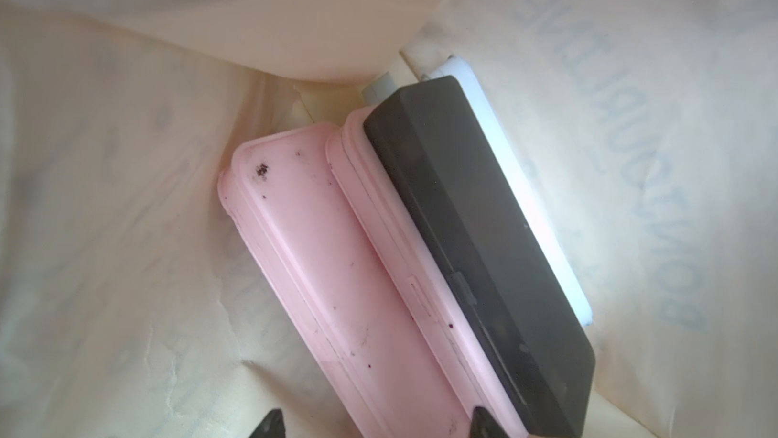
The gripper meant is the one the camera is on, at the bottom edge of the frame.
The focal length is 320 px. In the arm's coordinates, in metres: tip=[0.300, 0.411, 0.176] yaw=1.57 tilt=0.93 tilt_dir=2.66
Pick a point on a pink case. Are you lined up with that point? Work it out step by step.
Pink case: at (281, 196)
Spot straight below the gripper: (352, 423)
Offset right in the image ≈ -0.020 m
Offset up in the image ≈ 0.090 m
Image right, in the arm's axes = (cos(yaw), sin(yaw)) = (cos(1.57), sin(1.57)) = (0.001, 1.000)
Image up, in the arm's axes = (-sin(yaw), cos(yaw)) = (-1.000, 0.001)
Move = offset right × image right + offset up × image up = -0.020 × (0.001, 1.000) + 0.090 × (-1.000, 0.001) = (-0.090, -0.020) m
Target = tip + move = (0.300, 0.411) + (-0.090, -0.020) = (0.210, 0.391) m
Length of the move = √((-0.090)² + (-0.020)²) = 0.092 m
Lined up (within 0.02 m)? 0.092 ≥ 0.02, so no
